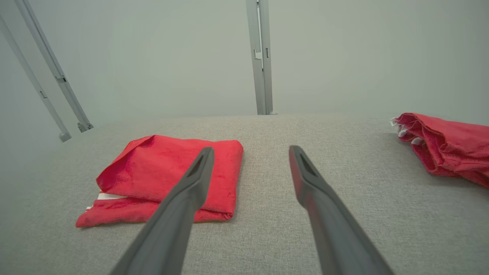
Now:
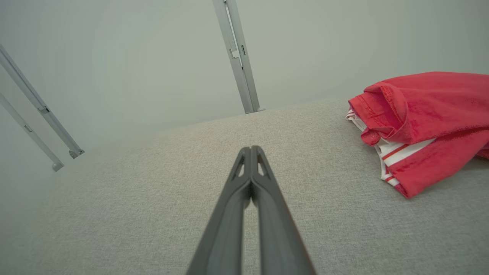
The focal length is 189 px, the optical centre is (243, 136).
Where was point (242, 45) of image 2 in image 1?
[266, 48]
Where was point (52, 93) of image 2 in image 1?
[71, 64]
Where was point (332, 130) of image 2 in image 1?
[349, 143]
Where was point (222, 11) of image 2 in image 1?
[254, 11]
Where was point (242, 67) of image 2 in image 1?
[262, 69]
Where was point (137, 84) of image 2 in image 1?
[157, 69]
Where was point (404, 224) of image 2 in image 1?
[414, 242]
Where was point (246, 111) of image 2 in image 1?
[258, 113]
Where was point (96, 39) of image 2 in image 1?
[125, 19]
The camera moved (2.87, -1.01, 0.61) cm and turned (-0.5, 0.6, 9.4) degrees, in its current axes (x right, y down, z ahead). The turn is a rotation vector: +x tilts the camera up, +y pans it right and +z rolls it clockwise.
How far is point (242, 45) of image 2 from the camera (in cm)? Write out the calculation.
In image 1: (266, 48)
Lens distortion: small
With the camera's turn undone = (266, 48) rotated by (0.5, -0.6, -9.4) degrees = (249, 44)
Disparity in x = 249 − 242 = 7 px, too small to triangulate
Depth by eye ≈ 71.4 cm
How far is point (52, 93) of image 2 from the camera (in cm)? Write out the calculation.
In image 1: (71, 64)
Lens distortion: too large to triangulate
Depth by eye ≈ 88.3 cm
